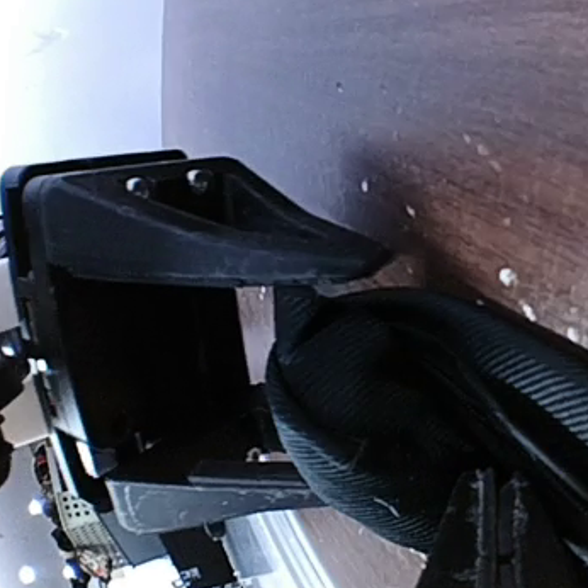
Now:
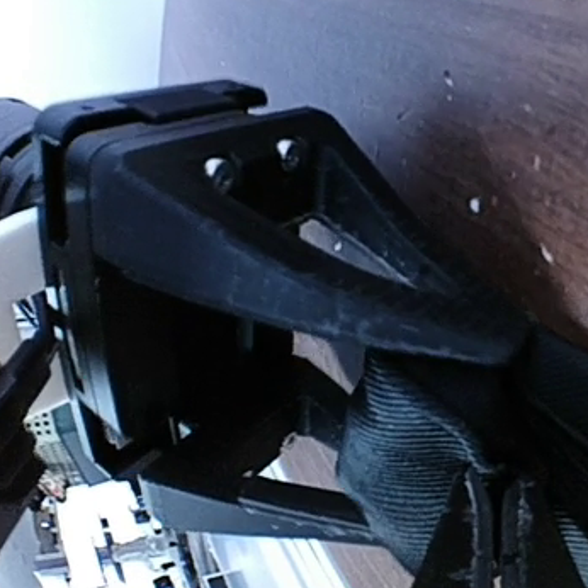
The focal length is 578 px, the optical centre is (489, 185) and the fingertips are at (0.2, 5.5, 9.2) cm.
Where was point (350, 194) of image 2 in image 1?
[251, 205]
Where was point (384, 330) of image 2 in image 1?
[261, 266]
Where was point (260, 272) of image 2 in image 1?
[162, 238]
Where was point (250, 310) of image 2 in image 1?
[161, 275]
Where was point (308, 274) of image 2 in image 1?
[197, 232]
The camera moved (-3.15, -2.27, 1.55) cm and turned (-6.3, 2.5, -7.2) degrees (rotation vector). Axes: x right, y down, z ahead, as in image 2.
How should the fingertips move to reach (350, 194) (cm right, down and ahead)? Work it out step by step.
In image 1: (251, 205)
Lens distortion: too large to triangulate
Depth by eye: about 12.2 cm
Right of the camera = (x - centre x) * depth / focal length = (350 - 489) * 12.2 / 578 = -2.9 cm
Down from the camera = (y - centre y) * depth / focal length = (194 - 185) * 12.2 / 578 = 0.2 cm
From the fingertips = (right, down, depth) - fingertips = (-2.9, 0.2, 12.2) - (0.2, 5.5, 9.2) = (-3.1, -5.3, 3.0) cm
Between the fingers? no
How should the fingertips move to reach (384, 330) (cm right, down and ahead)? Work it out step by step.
In image 1: (261, 266)
Lens distortion: large, but it mostly cancels out here
Corrected for the turn = (261, 266) rotated by (6.3, -2.5, 7.2) degrees = (228, 172)
Shift in y = 172 - 330 = -158 px
Pixels from centre = 172 - 185 = -13 px
Depth = (focal length * move down - pixels from centre * move ahead) / shift = (578 * (-2.27) - (-13) * 1.55) / (-158) = (-1312.06 - (-20.15)) / (-158) = -1291.91 / (-158) = 8.2 cm
Right of the camera = (x - centre x) * depth / focal length = (384 - 489) * 8.2 / 578 = -1.5 cm
Down from the camera = (y - centre y) * depth / focal length = (330 - 185) * 8.2 / 578 = 2.1 cm
From the fingertips = (right, down, depth) - fingertips = (-1.5, 2.1, 8.2) - (0.2, 5.5, 9.2) = (-1.7, -3.4, -1.0) cm
Between the fingers? no
